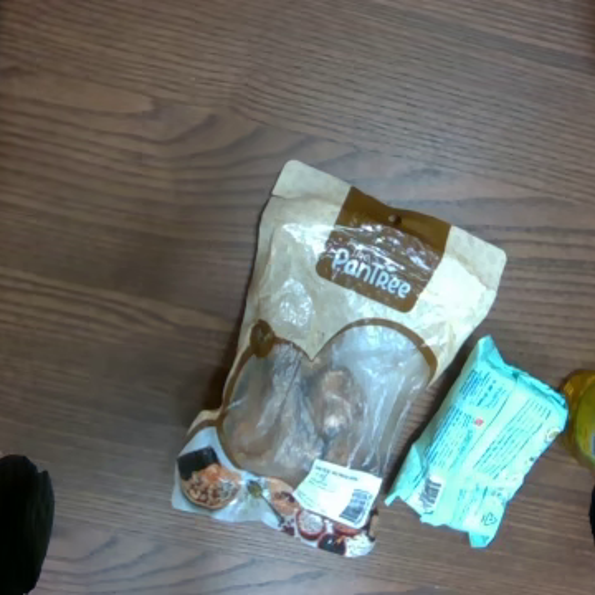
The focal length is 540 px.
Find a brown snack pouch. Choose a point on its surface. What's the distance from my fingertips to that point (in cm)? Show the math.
Where the fingertips would meet: pixel (297, 489), depth: about 9.5 cm
Brown snack pouch: pixel (376, 280), depth: about 33.6 cm
Ahead = object depth - fingertip depth = 33.6 - 9.5 = 24.1 cm
Right of the fingertips: about 4.7 cm
Down from the fingertips: about -4.6 cm
Straight-line distance = sqrt(ahead^2 + right^2 + down^2) = sqrt(24.1^2 + 4.7^2 + (-4.6)^2) = 25.0 cm
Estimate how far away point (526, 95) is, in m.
0.347
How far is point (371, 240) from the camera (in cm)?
33.1
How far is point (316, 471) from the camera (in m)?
0.322
